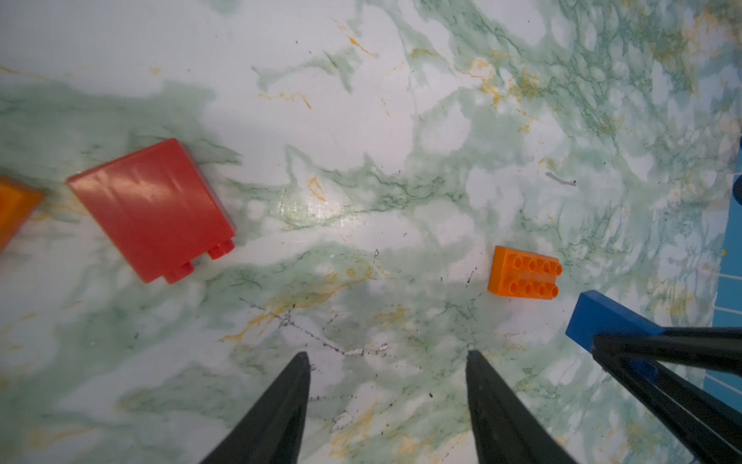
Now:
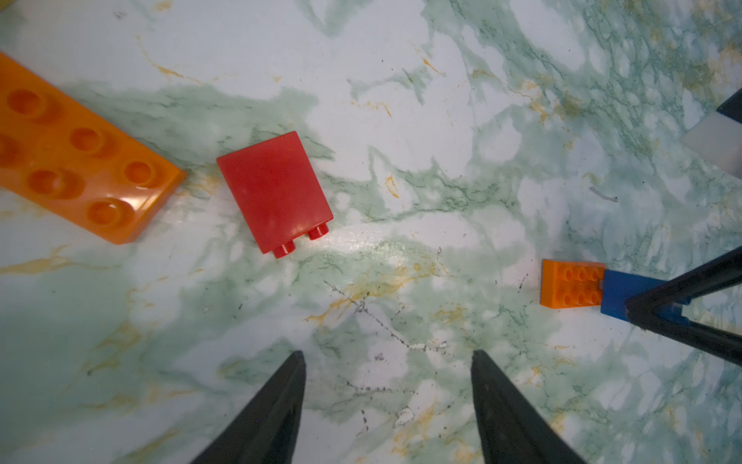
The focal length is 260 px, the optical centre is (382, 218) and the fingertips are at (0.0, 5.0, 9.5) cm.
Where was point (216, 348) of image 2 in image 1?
[111, 382]
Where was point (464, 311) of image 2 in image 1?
[406, 311]
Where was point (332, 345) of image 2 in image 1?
[255, 362]
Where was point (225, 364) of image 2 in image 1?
[125, 397]
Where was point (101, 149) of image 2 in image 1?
out of view
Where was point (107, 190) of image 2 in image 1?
out of view
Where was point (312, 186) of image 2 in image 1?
[200, 202]
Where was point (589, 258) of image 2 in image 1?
[544, 245]
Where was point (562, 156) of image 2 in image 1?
[516, 141]
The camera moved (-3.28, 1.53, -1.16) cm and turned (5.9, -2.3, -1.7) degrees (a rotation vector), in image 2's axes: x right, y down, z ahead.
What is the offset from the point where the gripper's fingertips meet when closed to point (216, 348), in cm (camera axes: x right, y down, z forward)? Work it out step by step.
Match in image 1: (111, 382)
Lens distortion: small
Without the rotation = (111, 382) rotated by (-5.9, 2.3, 1.7) degrees = (109, 406)
Disparity in x = 109 − 216 = -107 px
Pixels from centre = 109 − 382 = -273 px
Depth = (focal length × move right − pixels from centre × move ahead) / disparity = (260 × (-3.28) − (-273) × (-1.16)) / (-107) = (-852.8 − 316.68) / (-107) = -1169.48 / (-107) = 10.9 cm
Right of the camera ≈ -7.0 cm
Down from the camera ≈ 5.1 cm
Offset = (right, down, depth) − fingertips = (-7.0, 5.1, 10.9) − (0.0, 5.0, 9.5) = (-7.0, 0.1, 1.4) cm
If I closed now, would that point be between the fingertips? no
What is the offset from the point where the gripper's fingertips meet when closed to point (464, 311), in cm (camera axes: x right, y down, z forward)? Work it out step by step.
Match in image 1: (406, 311)
Lens distortion: small
Without the rotation = (406, 311) rotated by (-5.9, 2.3, 1.7) degrees = (415, 344)
Disparity in x = 415 − 464 = -49 px
Pixels from centre = 415 − 382 = 33 px
Depth = (focal length × move right − pixels from centre × move ahead) / disparity = (260 × (-3.28) − 33 × (-1.16)) / (-49) = (-852.8 − (-38.28)) / (-49) = -814.52 / (-49) = 16.6 cm
Right of the camera ≈ 5.2 cm
Down from the camera ≈ 5.6 cm
Offset = (right, down, depth) − fingertips = (5.2, 5.6, 16.6) − (0.0, 5.0, 9.5) = (5.2, 0.6, 7.1) cm
If I closed now, would that point be between the fingertips? no
